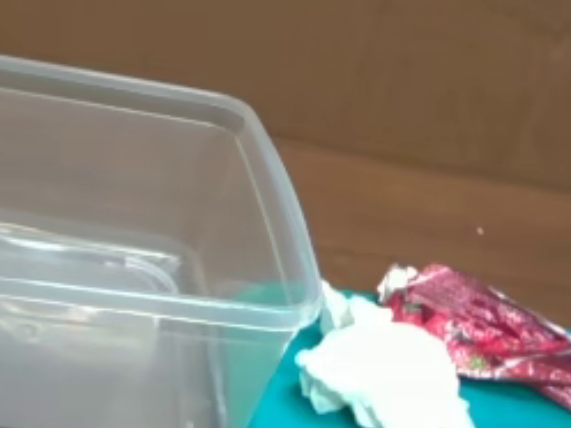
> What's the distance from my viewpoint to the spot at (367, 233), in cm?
About 53.5cm from the camera.
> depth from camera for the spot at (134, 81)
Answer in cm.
37.6cm, roughly.
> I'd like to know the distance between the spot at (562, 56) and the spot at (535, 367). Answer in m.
Around 0.317m, point to point.
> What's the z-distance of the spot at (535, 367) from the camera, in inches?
Somewhere near 16.2in.
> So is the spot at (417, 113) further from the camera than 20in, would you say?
yes
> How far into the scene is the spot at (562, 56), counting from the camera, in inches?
The spot at (562, 56) sits about 25.1in away.
